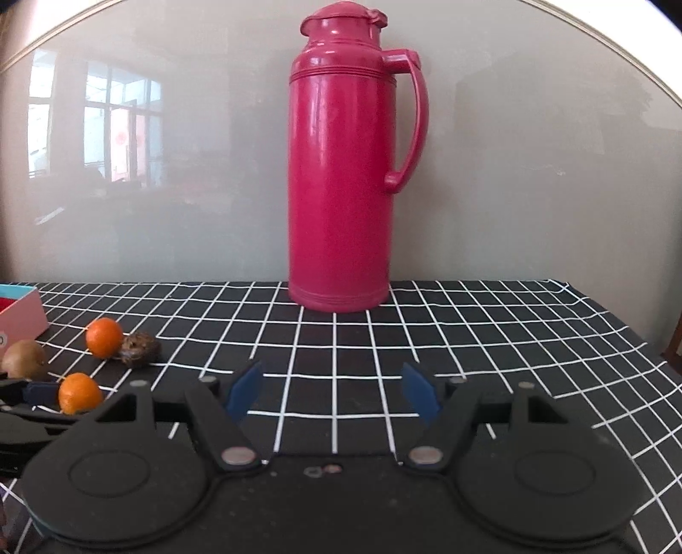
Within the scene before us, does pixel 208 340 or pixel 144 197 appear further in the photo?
pixel 144 197

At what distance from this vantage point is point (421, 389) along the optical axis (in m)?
0.104

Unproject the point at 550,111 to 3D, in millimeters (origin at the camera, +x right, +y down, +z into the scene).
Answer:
(375, -311, 392)

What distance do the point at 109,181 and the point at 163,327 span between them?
1.014 ft

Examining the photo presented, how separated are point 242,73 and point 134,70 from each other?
20.1 cm

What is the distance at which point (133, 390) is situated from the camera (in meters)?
0.076

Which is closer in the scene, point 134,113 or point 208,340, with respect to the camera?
point 208,340

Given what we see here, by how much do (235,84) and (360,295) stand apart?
1.172 ft

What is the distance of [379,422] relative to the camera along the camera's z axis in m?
0.221

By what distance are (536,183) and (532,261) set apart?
140 mm

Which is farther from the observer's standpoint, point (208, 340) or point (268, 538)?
point (208, 340)

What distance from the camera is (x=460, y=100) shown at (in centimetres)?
39.6

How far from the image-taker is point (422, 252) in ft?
1.591

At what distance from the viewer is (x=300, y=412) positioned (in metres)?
0.229

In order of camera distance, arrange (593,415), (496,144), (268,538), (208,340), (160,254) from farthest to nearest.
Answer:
(160,254) > (496,144) > (208,340) > (593,415) > (268,538)

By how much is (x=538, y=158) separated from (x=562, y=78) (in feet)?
0.602

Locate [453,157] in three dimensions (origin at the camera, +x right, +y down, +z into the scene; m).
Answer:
(0.182, -0.201, 0.431)

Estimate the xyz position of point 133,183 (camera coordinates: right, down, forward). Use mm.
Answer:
(-333, -175, 428)

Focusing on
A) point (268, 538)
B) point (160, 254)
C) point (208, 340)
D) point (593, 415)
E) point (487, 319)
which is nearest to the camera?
point (268, 538)

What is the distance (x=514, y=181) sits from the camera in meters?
0.442

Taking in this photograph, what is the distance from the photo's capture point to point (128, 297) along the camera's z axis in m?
0.403

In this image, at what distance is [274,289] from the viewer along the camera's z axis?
17.30 inches

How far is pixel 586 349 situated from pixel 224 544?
0.412 m
